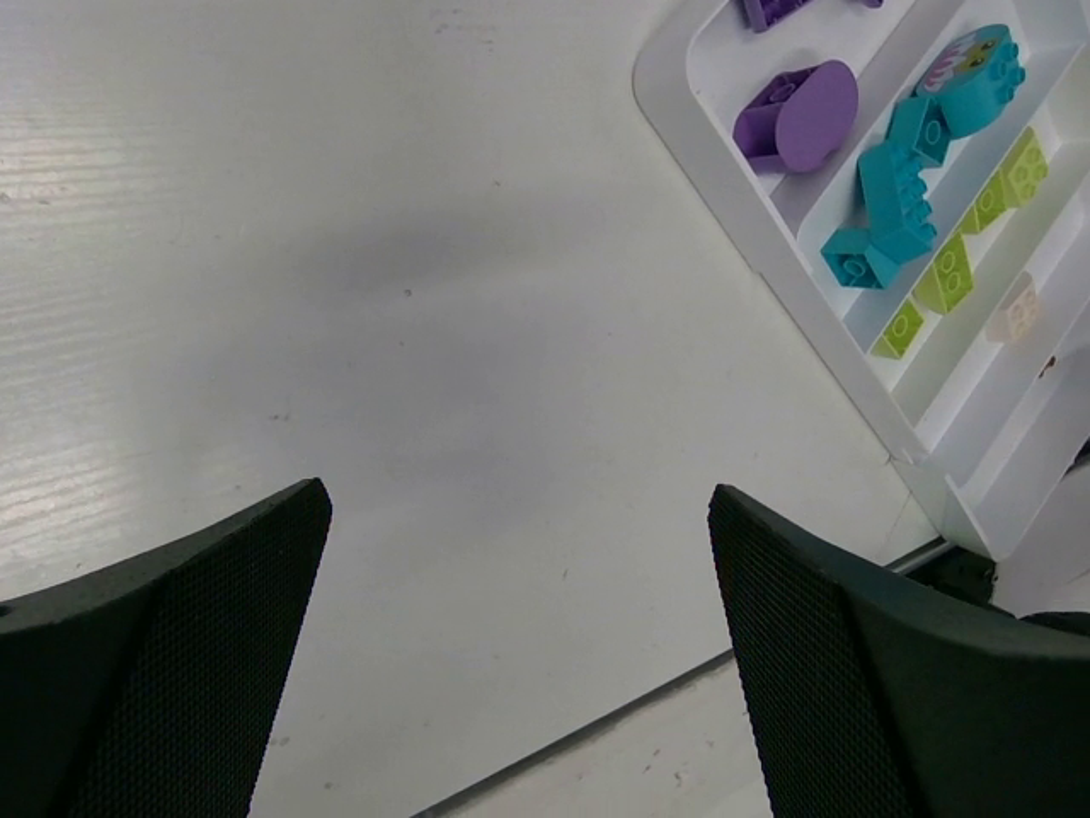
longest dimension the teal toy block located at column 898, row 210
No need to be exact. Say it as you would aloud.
seventy-one millimetres
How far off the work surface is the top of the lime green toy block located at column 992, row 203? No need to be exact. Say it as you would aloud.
twenty-six millimetres
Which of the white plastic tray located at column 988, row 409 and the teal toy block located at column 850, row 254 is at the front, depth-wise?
the teal toy block
